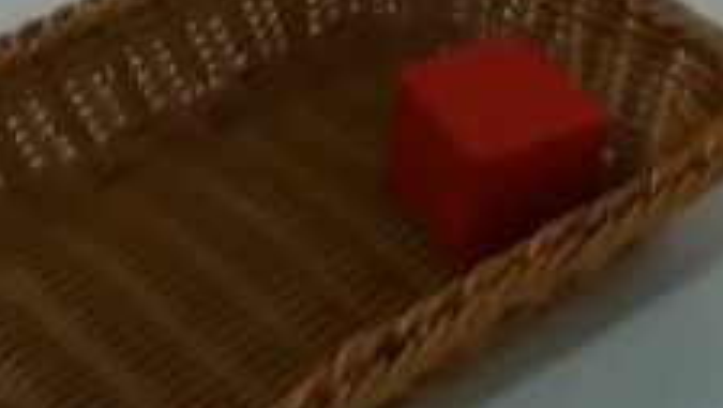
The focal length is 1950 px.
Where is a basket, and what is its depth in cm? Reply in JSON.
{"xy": [101, 258], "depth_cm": 62.3}
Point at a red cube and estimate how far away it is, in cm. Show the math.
Pixel: (499, 139)
Opposite edges: (392, 196), (577, 85)
Size in the image = √((577 - 392)² + (196 - 85)²) = 216 px
Real size ≈ 7.0 cm
Depth = focal length · real size / size in the image = 1950 · 7.0 / 216 = 63.2 cm
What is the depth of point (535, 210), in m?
0.605
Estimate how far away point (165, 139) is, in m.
0.660
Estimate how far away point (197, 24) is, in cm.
65.9
